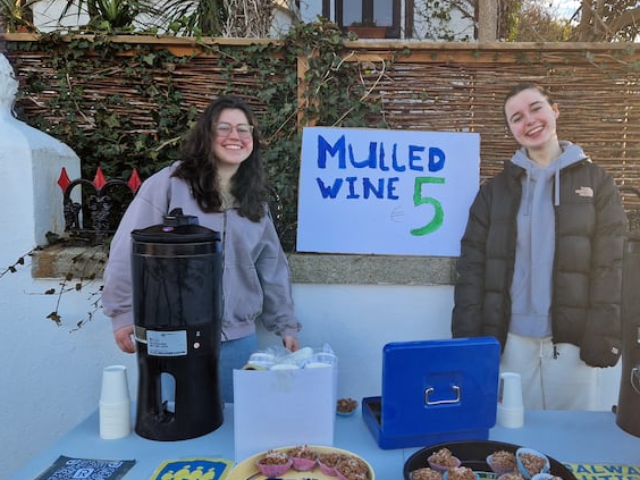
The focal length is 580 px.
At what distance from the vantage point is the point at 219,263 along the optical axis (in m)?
1.82

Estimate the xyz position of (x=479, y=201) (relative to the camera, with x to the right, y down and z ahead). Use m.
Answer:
(0.68, -0.16, 2.47)

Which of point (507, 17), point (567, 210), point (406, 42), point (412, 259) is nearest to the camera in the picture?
point (567, 210)

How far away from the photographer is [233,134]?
2.29m

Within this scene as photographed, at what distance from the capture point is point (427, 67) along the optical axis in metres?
3.43

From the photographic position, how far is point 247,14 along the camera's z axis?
4657 mm

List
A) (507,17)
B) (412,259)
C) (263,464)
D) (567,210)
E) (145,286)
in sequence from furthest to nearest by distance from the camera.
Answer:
(507,17) → (412,259) → (567,210) → (145,286) → (263,464)

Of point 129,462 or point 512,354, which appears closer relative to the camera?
point 129,462

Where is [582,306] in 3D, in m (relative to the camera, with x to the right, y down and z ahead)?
(1.06, 0.27, 2.28)

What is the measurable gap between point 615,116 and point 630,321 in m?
1.95

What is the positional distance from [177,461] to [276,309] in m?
0.94

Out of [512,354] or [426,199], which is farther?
[426,199]

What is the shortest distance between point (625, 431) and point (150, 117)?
10.2ft

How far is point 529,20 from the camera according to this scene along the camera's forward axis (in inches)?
353

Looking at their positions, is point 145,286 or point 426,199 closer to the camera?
point 145,286

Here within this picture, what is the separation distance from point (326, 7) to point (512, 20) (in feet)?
8.06

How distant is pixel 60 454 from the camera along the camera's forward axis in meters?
1.66

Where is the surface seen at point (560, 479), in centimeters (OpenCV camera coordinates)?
(57, 57, 133)

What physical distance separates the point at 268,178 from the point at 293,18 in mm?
4305

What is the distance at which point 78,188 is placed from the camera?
333 centimetres

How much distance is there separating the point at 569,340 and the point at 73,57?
10.5 ft

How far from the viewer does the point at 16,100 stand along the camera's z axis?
3672 millimetres

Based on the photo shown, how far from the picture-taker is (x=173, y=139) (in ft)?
12.0
